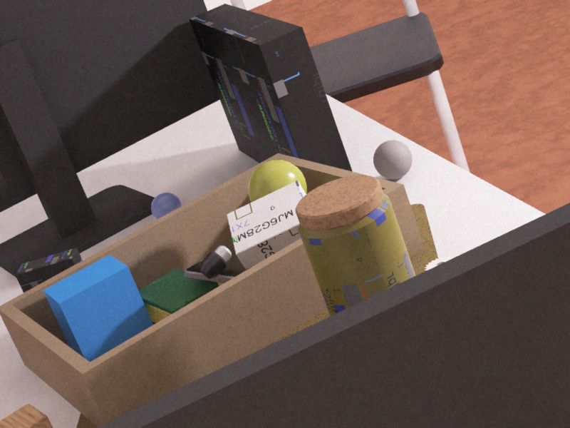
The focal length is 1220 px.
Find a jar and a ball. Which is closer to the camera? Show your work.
Jar: at (352, 240), depth ≈ 106.4 cm
Ball: at (164, 204), depth ≈ 157.7 cm
Comparison: 106.4 < 157.7
Closer: jar
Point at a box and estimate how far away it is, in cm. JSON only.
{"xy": [266, 225], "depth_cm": 127.5}
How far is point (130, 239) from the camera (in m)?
1.375
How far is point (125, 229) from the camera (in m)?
1.638
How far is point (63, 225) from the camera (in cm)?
165.1
